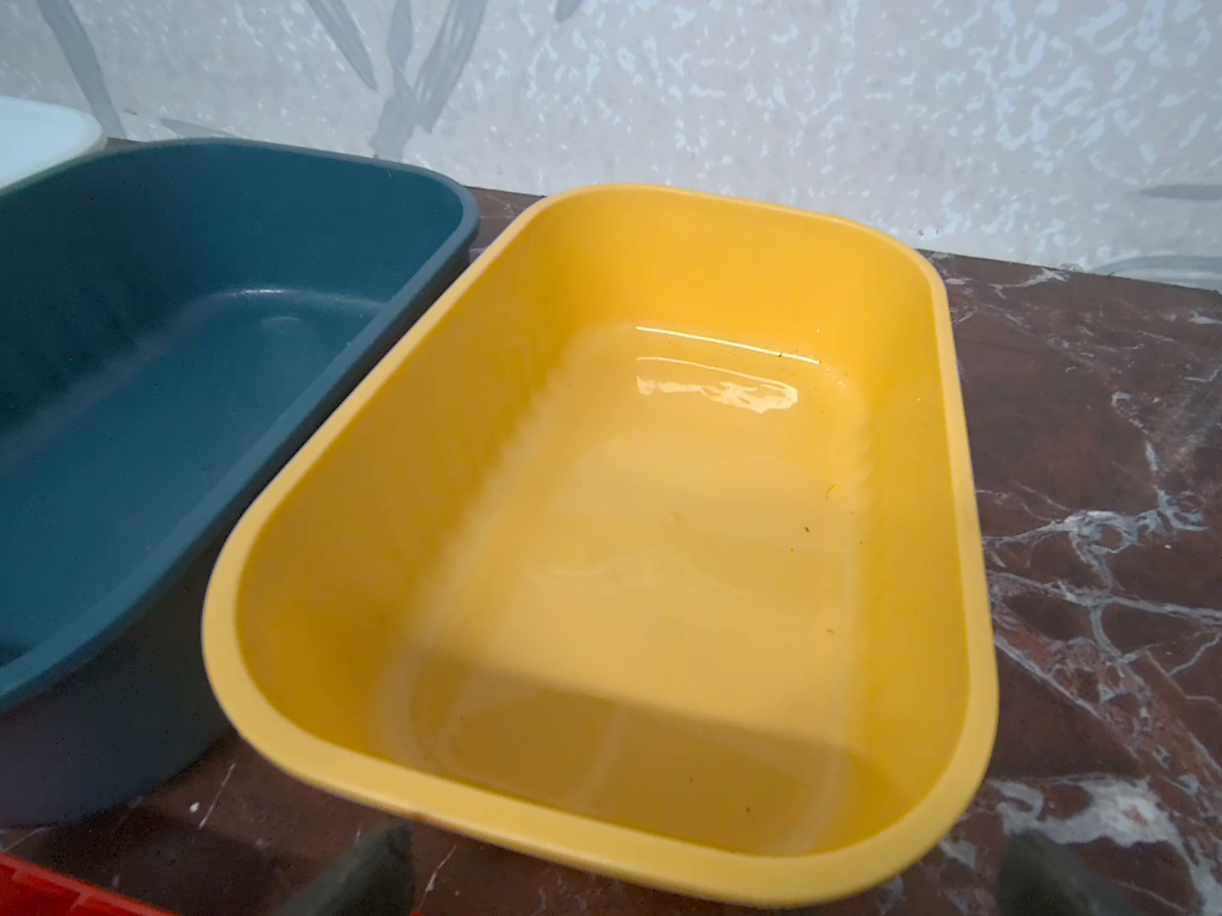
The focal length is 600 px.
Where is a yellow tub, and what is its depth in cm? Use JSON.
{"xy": [597, 611], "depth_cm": 19.7}
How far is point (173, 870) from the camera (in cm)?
14.6
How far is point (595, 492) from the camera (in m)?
0.230
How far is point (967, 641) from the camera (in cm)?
12.5
